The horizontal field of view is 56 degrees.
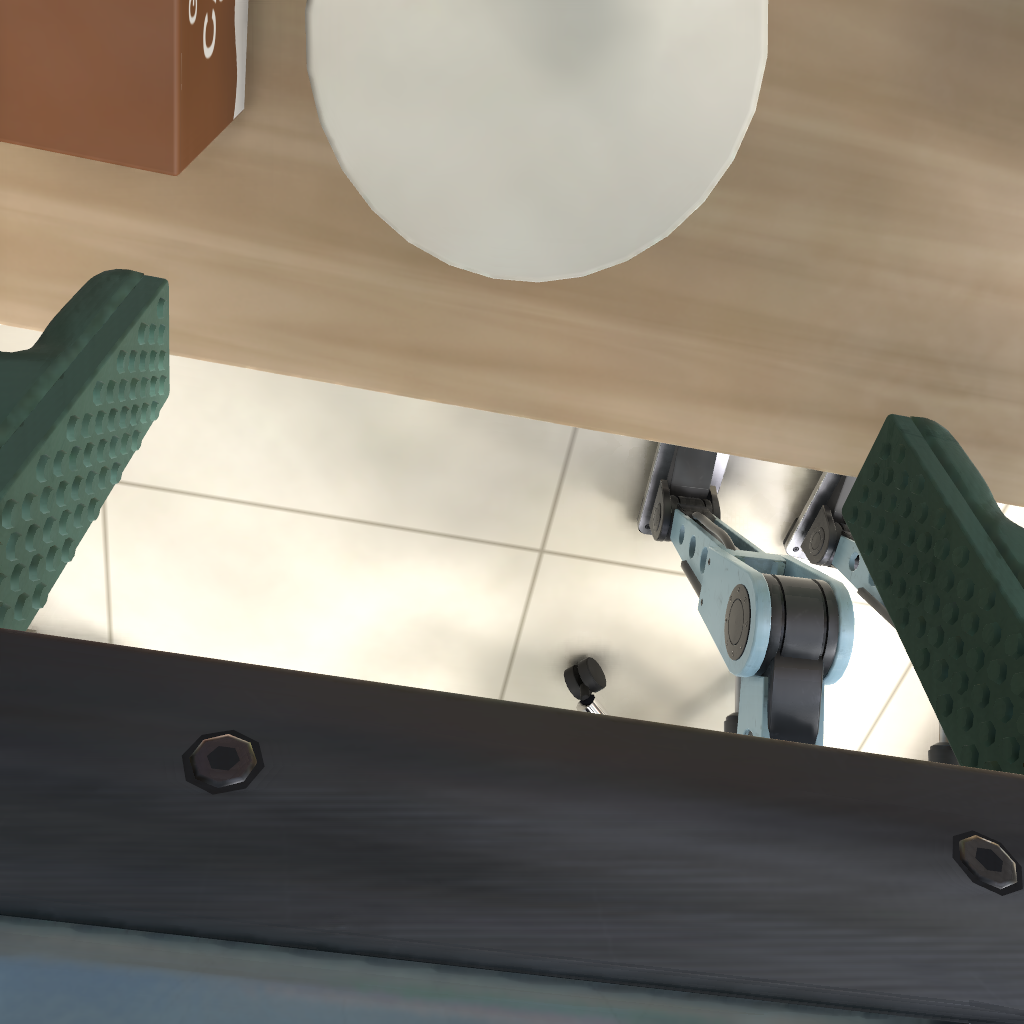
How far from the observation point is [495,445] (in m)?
1.25

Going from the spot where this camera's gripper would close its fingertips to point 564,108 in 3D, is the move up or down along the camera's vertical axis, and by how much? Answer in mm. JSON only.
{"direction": "up", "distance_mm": 72}

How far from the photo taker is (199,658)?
6.5 cm

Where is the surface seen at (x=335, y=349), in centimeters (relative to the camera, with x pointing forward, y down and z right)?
(36.4, -6.1, -6.7)

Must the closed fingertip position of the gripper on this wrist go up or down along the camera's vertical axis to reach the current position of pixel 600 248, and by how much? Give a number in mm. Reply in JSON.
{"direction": "up", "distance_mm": 46}

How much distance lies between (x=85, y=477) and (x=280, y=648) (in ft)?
4.55

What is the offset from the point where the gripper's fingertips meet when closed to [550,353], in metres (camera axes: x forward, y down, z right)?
(0.213, -0.043, 0.012)

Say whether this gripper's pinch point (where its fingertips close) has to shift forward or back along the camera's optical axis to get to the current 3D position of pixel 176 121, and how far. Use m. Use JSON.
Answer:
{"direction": "forward", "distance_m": 0.094}

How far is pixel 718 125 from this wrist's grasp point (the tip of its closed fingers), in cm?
10.3

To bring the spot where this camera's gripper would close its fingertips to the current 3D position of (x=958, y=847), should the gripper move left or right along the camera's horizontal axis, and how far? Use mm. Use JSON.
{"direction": "right", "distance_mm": 27}

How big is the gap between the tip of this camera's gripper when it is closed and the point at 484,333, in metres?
0.21

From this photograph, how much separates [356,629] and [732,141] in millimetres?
1276

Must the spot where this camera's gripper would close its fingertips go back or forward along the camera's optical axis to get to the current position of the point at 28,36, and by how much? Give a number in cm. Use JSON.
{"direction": "forward", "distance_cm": 8.3}

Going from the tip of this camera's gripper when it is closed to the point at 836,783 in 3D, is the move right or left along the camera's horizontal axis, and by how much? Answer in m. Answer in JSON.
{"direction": "right", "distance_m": 0.020}

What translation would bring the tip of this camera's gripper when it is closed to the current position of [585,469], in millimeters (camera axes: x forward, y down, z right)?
(1119, -39, 94)

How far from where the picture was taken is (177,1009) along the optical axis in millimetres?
46

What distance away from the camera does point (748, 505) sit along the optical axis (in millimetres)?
1302

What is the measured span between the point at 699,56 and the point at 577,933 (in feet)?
0.65

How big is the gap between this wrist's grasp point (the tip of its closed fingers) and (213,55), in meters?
0.18

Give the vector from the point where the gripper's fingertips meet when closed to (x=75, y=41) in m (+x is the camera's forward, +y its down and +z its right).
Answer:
(0.083, -0.098, -0.109)
